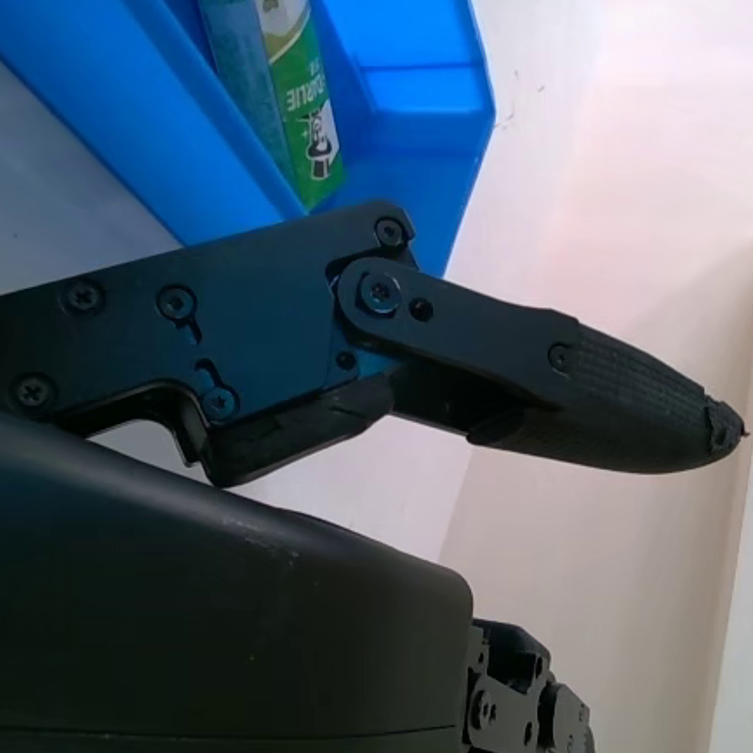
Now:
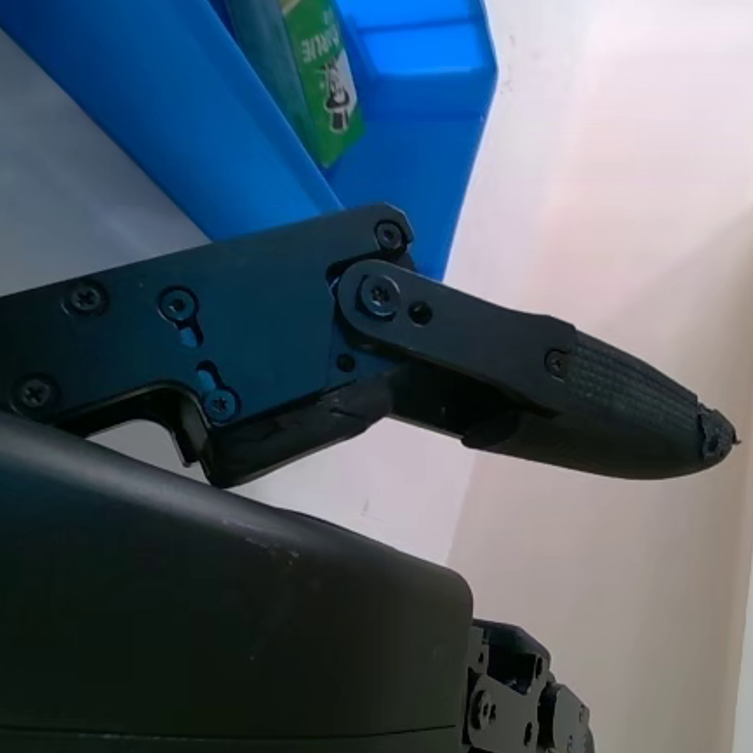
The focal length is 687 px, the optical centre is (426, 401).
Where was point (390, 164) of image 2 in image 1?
[386, 197]
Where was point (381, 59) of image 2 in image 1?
[382, 96]
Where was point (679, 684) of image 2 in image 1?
[660, 717]
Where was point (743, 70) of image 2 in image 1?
[746, 109]
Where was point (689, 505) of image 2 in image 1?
[677, 537]
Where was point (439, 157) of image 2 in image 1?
[433, 193]
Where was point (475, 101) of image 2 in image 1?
[471, 140]
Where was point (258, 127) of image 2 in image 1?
[250, 170]
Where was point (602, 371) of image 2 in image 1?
on the gripper
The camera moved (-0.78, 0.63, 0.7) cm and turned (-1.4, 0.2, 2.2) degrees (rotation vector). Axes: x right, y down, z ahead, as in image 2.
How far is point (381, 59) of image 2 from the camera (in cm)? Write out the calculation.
In image 1: (382, 96)
Lens distortion: small
With the camera's turn undone = (382, 96) rotated by (1.4, -0.2, -2.2) degrees = (367, 78)
Parallax in y = 78 − 59 = 19 px
Pixels from centre = 78 − 401 = -323 px
Depth = (focal length × move down − pixels from centre × move ahead) ÷ parallax = (687 × 0.63 − (-323) × 0.7) ÷ 19 = (432.81 − (-226.1)) ÷ 19 = 658.91 ÷ 19 = 34.7 cm
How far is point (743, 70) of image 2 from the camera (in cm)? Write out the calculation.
In image 1: (746, 109)
Lens distortion: small
With the camera's turn undone = (746, 109) rotated by (1.4, -0.2, -2.2) degrees = (735, 77)
Parallax in x = 735 − 743 = -8 px, too small to triangulate
Estimated depth ≈ 82.6 cm
